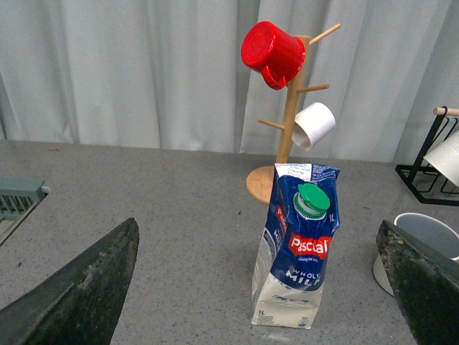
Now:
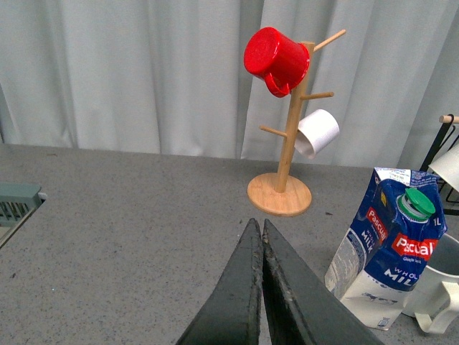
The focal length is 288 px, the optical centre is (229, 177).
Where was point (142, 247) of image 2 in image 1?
[143, 237]
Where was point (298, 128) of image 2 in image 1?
[295, 121]
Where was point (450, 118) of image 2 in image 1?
[443, 110]
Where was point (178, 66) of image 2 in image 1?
[178, 62]
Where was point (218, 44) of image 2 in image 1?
[216, 39]
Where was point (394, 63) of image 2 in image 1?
[389, 57]
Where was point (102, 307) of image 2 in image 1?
hidden
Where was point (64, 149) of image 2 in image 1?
[65, 144]
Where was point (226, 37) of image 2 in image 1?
[224, 32]
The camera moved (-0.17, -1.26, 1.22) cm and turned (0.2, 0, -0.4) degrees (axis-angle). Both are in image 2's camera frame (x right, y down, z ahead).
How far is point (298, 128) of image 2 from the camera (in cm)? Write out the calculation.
Match in image 1: (295, 121)
Lens distortion: small
Corrected for the turn = (295, 121) rotated by (-0.2, 0, 0.4) degrees = (295, 123)
Shift in y = 123 − 128 = -5 px, too small to triangulate
Depth by eye ≈ 50.3 cm
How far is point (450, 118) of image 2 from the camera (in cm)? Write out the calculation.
Match in image 1: (443, 110)
Lens distortion: small
Corrected for the turn = (443, 110) rotated by (-0.2, 0, 0.4) degrees = (443, 113)
Shift in x = 443 − 450 = -7 px, too small to triangulate
Depth by eye ≈ 51.1 cm
